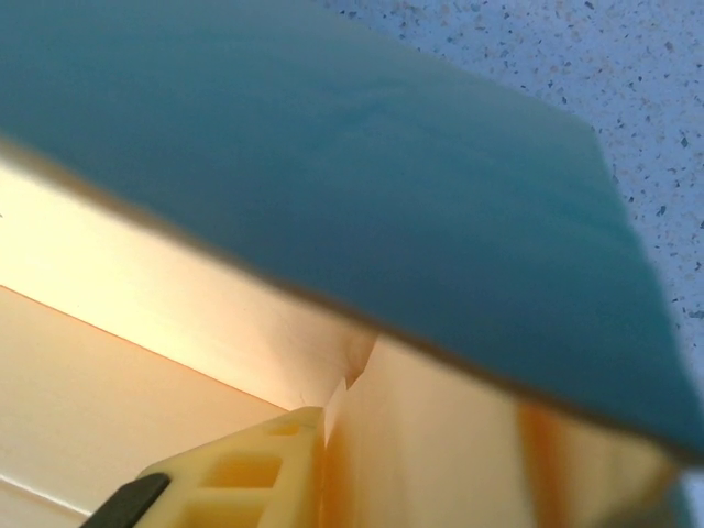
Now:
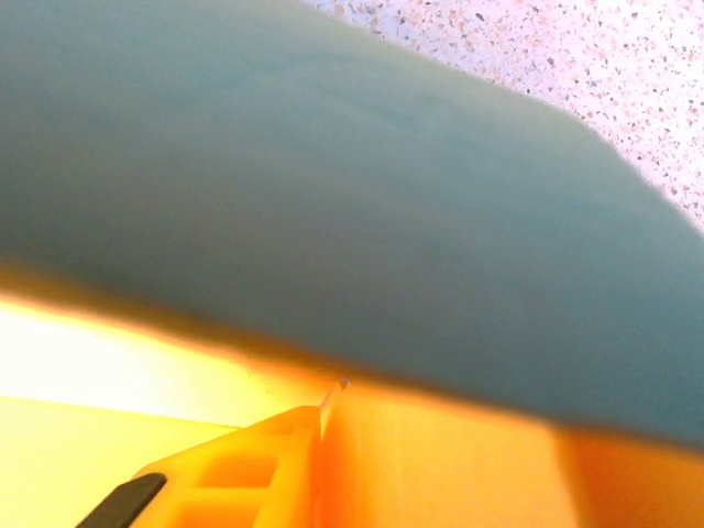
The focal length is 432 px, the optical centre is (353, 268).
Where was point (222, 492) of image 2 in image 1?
on the gripper
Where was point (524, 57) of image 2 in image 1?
[637, 44]
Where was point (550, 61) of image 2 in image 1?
[668, 45]
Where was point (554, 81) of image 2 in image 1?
[672, 67]
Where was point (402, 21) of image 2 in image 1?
[506, 16]
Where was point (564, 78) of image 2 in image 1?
[685, 63]
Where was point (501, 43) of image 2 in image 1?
[611, 31]
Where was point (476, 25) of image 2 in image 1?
[585, 14]
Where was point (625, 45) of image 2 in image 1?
out of view
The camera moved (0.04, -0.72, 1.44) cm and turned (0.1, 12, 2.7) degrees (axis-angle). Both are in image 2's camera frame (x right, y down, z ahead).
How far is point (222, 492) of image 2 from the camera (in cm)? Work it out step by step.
Match in image 1: it moves with the camera, so can't triangulate
Depth ≈ 5.9 cm
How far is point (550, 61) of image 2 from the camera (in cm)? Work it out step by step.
Match in image 1: (668, 45)
Lens distortion: small
Without the rotation = (668, 45) rotated by (-0.1, -12, -2.7) degrees = (537, 60)
Parallax in x = 537 − 550 = -13 px
Pixels from centre = 537 − 353 = 184 px
Depth = (focal length × move right − pixels from centre × move ahead) / parallax = (432 × 0.04 − 184 × 1.44) / (-13) = (17.28 − 264.96) / (-13) = -247.68 / (-13) = 19.1 cm
